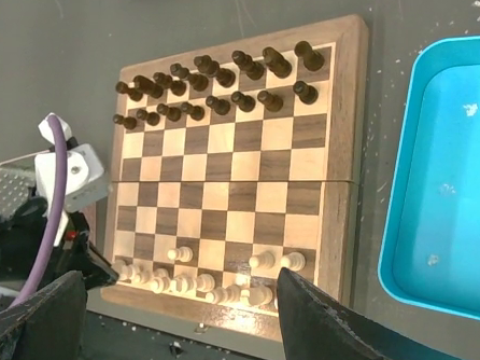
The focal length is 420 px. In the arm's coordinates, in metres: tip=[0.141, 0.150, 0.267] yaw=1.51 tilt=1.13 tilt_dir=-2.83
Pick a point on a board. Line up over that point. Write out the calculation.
Board: pixel (239, 185)
Where the gripper would land: (371, 280)
Offset right in the image ≈ -0.111 m
Offset up in the image ≈ 0.090 m
Image right, in the arm's axes = (cos(yaw), sin(yaw)) = (cos(1.51), sin(1.51)) = (0.061, 0.998)
Image up, in the arm's axes = (-sin(yaw), cos(yaw)) = (-0.998, 0.061)
Move = offset right × image right + offset up × image up = -0.111 × (0.061, 0.998) + 0.090 × (-0.998, 0.061) = (-0.097, -0.105) m
Goal = tip + move = (0.141, 0.150) + (-0.097, -0.105) = (0.044, 0.045) m
Distance to move = √((-0.097)² + (-0.105)²) = 0.143 m
Lined up before moving (within 0.02 m)? 0.143 ≥ 0.02, so no
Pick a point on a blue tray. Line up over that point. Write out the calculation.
Blue tray: pixel (459, 246)
Where the gripper would land: (371, 280)
Offset right in the image ≈ 0.066 m
Offset up in the image ≈ 0.026 m
Image right, in the arm's axes = (cos(yaw), sin(yaw)) = (cos(1.51), sin(1.51)) = (0.061, 0.998)
Image up, in the arm's axes = (-sin(yaw), cos(yaw)) = (-0.998, 0.061)
Move = offset right × image right + offset up × image up = 0.066 × (0.061, 0.998) + 0.026 × (-0.998, 0.061) = (-0.022, 0.067) m
Goal = tip + move = (0.141, 0.150) + (-0.022, 0.067) = (0.119, 0.217) m
Distance to move = √((-0.022)² + 0.067²) = 0.071 m
Lined up before moving (within 0.02 m)? 0.071 ≥ 0.02, so no
